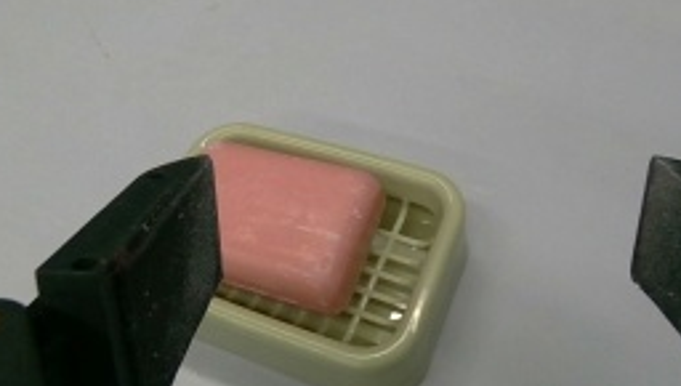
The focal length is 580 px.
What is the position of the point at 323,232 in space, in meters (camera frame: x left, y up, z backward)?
(0.006, -0.014, -0.203)

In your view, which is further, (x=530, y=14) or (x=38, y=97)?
(x=38, y=97)

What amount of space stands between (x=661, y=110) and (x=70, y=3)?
0.37 meters

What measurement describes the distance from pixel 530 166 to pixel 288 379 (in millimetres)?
139

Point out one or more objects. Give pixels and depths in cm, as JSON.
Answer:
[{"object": "pink soap", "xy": [293, 224], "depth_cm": 20.6}]

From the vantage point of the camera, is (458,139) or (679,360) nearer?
(679,360)

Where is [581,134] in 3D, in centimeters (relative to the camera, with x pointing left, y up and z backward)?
(-11.4, 2.8, -26.5)

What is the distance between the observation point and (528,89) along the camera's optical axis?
286 millimetres

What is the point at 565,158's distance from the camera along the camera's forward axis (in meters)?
0.26

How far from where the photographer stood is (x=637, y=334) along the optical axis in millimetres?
209

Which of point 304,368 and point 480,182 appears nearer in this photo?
point 304,368

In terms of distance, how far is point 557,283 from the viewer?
8.86 inches

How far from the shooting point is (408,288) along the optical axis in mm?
214

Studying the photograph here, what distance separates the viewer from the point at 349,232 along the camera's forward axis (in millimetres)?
204

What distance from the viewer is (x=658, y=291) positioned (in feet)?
0.29

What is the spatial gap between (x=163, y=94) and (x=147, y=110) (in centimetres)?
1.3

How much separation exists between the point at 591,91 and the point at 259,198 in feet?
0.58

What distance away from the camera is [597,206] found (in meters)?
0.24
